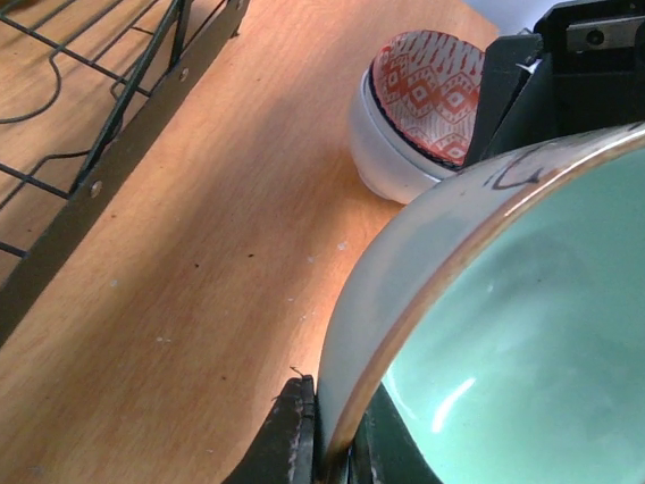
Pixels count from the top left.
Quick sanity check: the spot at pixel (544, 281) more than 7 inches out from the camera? No
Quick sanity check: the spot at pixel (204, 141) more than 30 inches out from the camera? No
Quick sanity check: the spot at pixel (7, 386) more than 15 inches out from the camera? No
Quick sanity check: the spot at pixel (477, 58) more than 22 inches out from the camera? No
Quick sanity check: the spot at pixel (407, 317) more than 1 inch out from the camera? Yes
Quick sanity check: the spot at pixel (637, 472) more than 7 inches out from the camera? No
